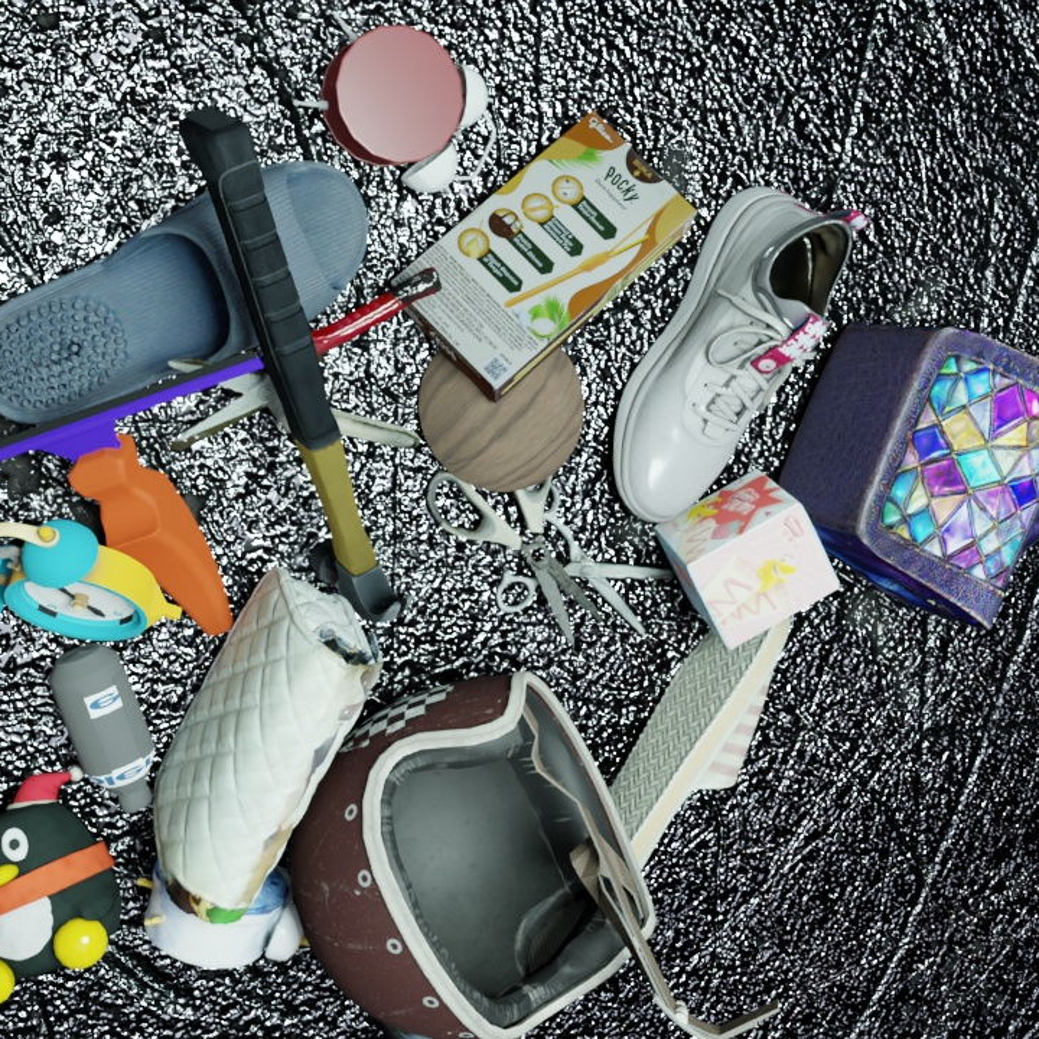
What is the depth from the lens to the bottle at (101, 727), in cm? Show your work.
Opposite edges: (75, 647), (138, 811)
Physical span parallel to the image plane ~ 11.2 cm
Apparent span = sqrt((138 - 75)**2 + (811 - 647)**2) = 176 px
Focal length ~ 1320 px
Depth = focal length * physical span / apparent span = 1320 * 11.2 / 176 = 84.0 cm
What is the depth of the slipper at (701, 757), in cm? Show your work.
Opposite edges: (786, 620), (644, 864)
Physical span parallel to the image plane ~ 21.1 cm
Apparent span = sqrt((786 - 644)**2 + (864 - 620)**2) = 282 px
Depth = focal length * physical span / apparent span = 1320 * 21.1 / 282 = 98.8 cm
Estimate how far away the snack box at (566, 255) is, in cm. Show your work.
Opposite edges: (439, 346), (649, 163)
Physical span parallel to the image plane ~ 18.8 cm
Apparent span = sqrt((649 - 439)**2 + (346 - 163)**2) = 279 px
Depth = focal length * physical span / apparent span = 1320 * 18.8 / 279 = 88.9 cm
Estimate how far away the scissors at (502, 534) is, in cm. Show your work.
Opposite edges: (443, 471), (573, 642)
Physical span parallel to the image plane ~ 15.4 cm
Apparent span = sqrt((573 - 443)**2 + (642 - 471)**2) = 215 px
Depth = focal length * physical span / apparent span = 1320 * 15.4 / 215 = 94.5 cm
